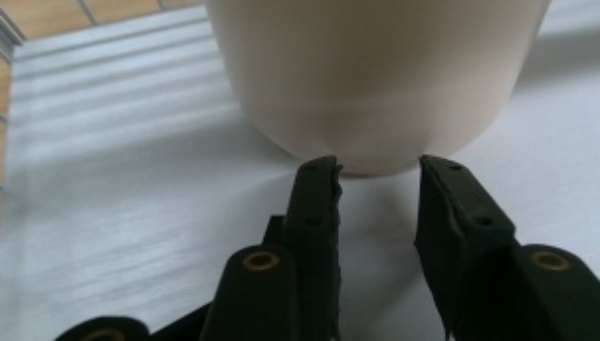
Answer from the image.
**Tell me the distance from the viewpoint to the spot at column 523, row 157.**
Approx. 116 millimetres

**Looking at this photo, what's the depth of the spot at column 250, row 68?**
Approx. 100 millimetres

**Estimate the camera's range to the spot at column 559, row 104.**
Approx. 123 millimetres

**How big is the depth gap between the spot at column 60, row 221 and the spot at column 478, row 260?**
Approx. 54 millimetres

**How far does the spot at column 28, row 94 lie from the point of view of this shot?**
Approx. 147 millimetres

